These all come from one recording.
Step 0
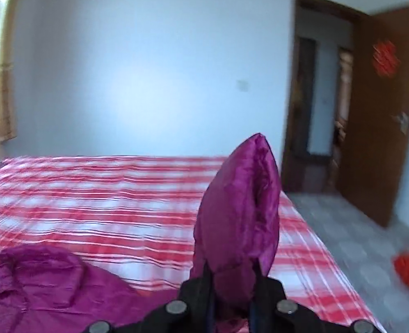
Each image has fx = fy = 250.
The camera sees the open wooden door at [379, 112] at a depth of six feet.
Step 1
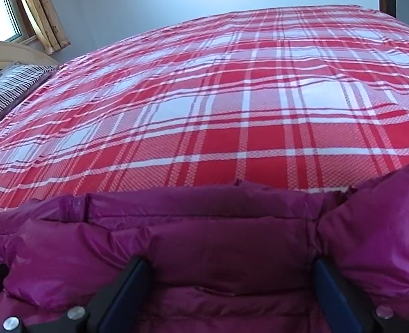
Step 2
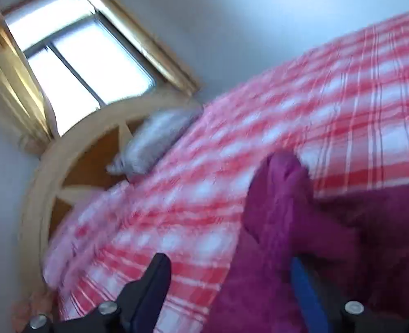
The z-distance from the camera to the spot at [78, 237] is three feet.
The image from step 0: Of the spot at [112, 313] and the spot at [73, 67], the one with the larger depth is the spot at [73, 67].
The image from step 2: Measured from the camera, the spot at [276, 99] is three feet away.
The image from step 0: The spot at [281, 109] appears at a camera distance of seven feet.
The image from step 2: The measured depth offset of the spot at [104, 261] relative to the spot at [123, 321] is two feet.
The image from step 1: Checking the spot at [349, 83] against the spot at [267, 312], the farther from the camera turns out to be the spot at [349, 83].
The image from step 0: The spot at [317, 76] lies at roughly twelve feet from the camera.
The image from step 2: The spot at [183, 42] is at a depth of seven feet.
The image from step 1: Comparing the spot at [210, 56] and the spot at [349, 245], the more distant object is the spot at [210, 56].
